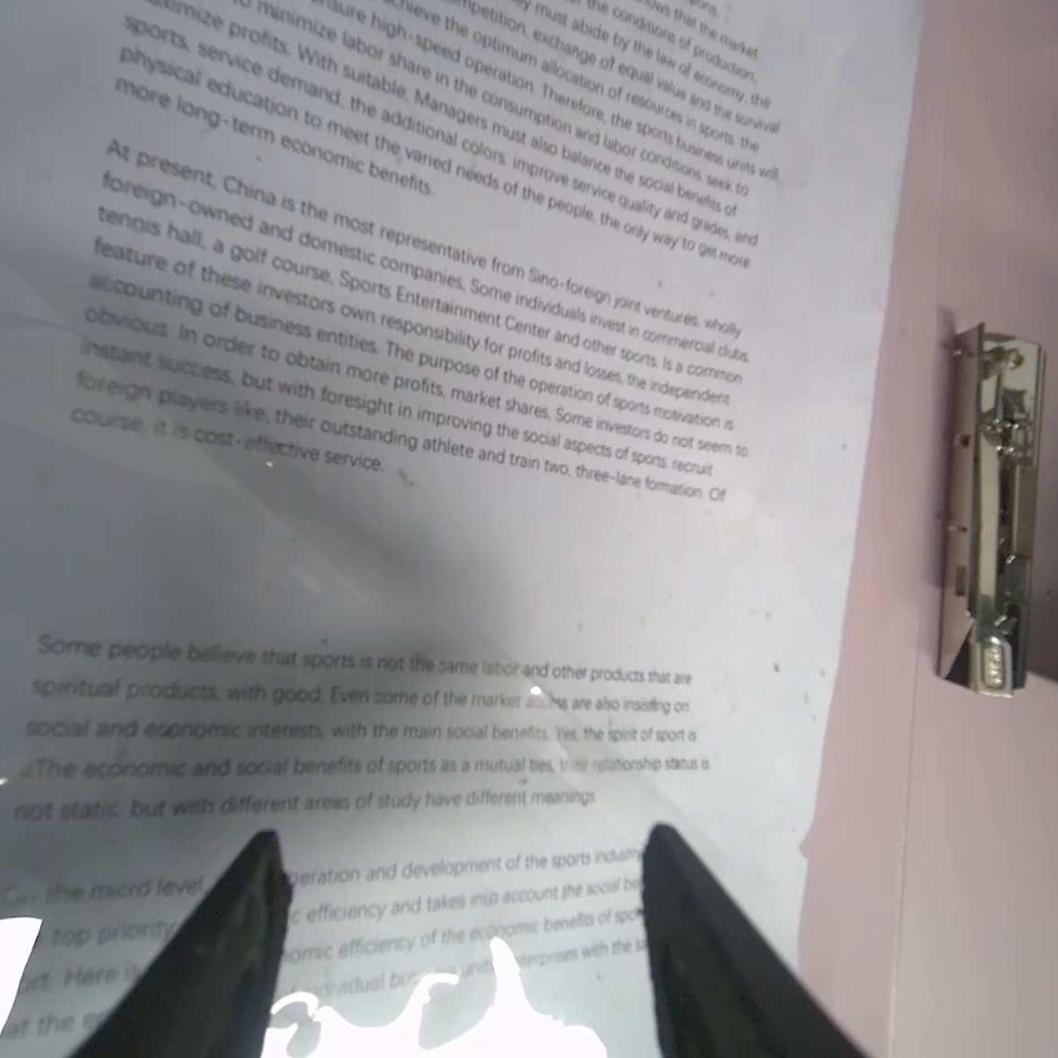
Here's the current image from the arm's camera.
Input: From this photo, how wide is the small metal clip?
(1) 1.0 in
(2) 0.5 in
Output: (1) 1.0 in
